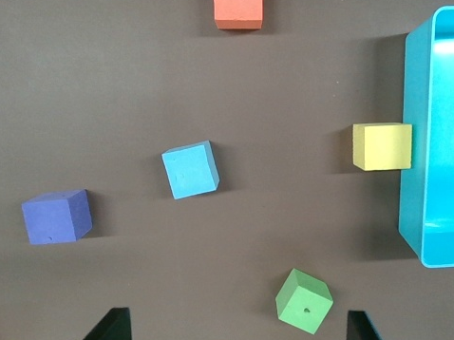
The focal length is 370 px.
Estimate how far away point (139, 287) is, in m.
0.57
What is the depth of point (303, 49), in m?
0.51
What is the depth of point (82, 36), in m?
0.50
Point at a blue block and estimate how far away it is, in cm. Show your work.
Location: (193, 176)
Edge pixels: (185, 146), (197, 193)
Apparent size = √((197 - 185)² + (193 - 146)²) = 49 px
Physical size ≈ 6.3 cm
Distance from the camera = focal length · physical size / apparent size = 370 · 6.3 / 49 = 47.6 cm
